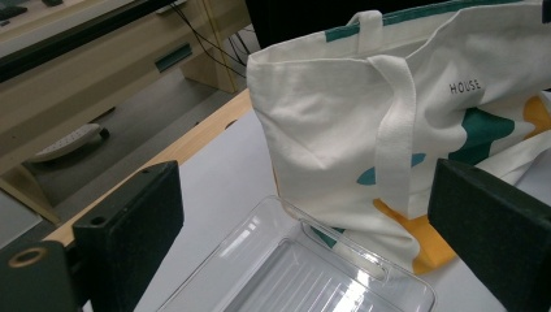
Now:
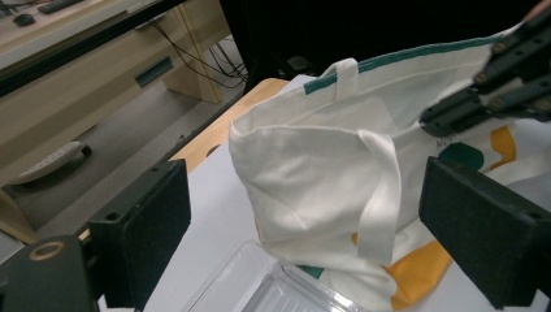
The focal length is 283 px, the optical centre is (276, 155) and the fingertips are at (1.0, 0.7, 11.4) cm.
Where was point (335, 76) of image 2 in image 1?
[358, 25]
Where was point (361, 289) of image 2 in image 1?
[382, 250]
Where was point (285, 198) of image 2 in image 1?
[301, 138]
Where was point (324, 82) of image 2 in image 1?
[346, 31]
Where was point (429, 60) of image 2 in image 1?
[460, 17]
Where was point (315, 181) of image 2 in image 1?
[330, 124]
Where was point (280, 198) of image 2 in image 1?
[296, 138]
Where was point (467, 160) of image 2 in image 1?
[496, 126]
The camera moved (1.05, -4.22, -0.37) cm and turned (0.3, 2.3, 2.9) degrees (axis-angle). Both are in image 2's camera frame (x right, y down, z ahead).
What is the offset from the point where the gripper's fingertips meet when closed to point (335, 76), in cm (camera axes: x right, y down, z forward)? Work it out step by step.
In image 1: (358, 25)
Lens distortion: small
Without the rotation = (358, 25) rotated by (-0.3, -2.3, -2.9) degrees = (339, 24)
Shift in y = 24 − 76 = -52 px
Pixels from centre = 24 − 155 = -131 px
Depth = (focal length × move down − pixels from centre × move ahead) / shift = (283 × (-4.22) − (-131) × (-0.37)) / (-52) = (-1194.26 − 48.47) / (-52) = -1242.73 / (-52) = 23.9 cm
Right of the camera = (x − centre x) × depth / focal length = (335 − 276) × 23.9 / 283 = 5.0 cm
Down from the camera = (y − centre y) × depth / focal length = (76 − 155) × 23.9 / 283 = -6.7 cm
Offset = (right, down, depth) − fingertips = (5.0, -6.7, 23.9) − (1.0, 0.7, 11.4) = (4.0, -7.4, 12.5) cm
Between the fingers? no
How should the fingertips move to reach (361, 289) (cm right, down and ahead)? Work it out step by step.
In image 1: (382, 250)
Lens distortion: small
Without the rotation = (382, 250) rotated by (-0.3, -2.3, -2.9) degrees = (374, 245)
Shift in y = 245 − 289 = -44 px
Pixels from centre = 245 − 155 = 90 px
Depth = (focal length × move down − pixels from centre × move ahead) / shift = (283 × (-4.22) − 90 × (-0.37)) / (-44) = (-1194.26 − (-33.3)) / (-44) = -1160.96 / (-44) = 26.4 cm
Right of the camera ≈ 8.1 cm
Down from the camera ≈ 12.5 cm
Offset = (right, down, depth) − fingertips = (8.1, 12.5, 26.4) − (1.0, 0.7, 11.4) = (7.1, 11.8, 15.0) cm
Between the fingers? no
